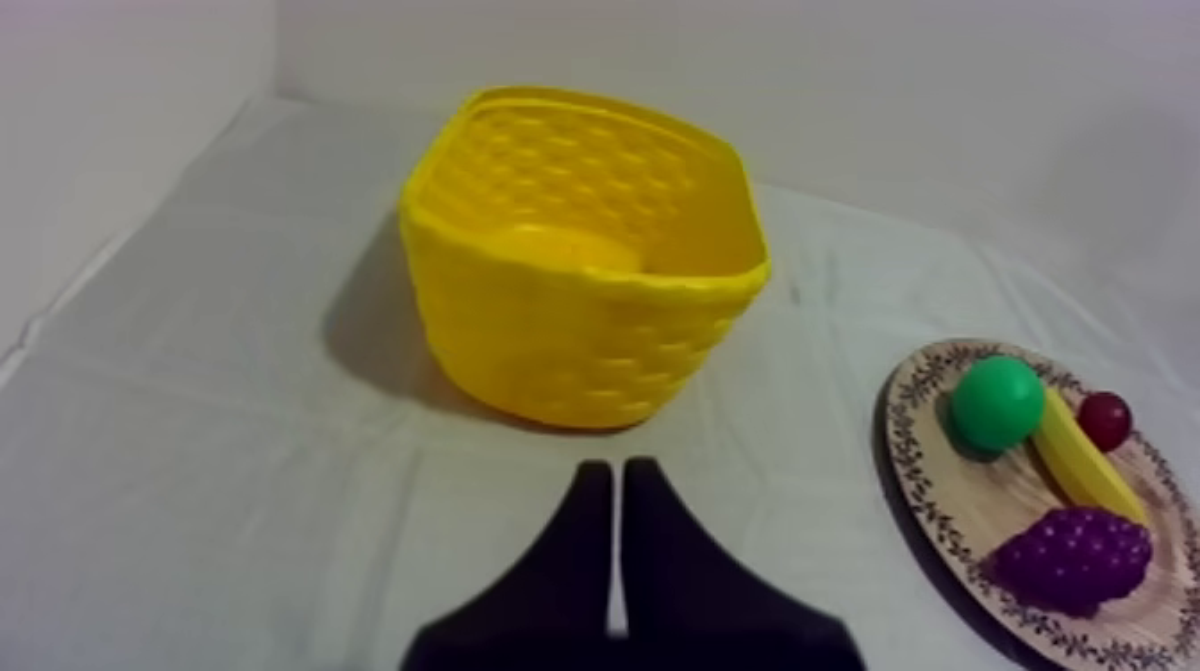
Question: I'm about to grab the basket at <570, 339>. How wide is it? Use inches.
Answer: roughly 6.9in

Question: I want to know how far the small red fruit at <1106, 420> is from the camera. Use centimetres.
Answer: roughly 43.6cm

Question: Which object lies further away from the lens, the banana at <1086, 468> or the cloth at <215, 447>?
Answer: the banana

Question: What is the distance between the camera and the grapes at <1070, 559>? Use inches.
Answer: roughly 12.3in

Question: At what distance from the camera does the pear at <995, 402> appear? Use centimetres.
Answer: roughly 40.7cm

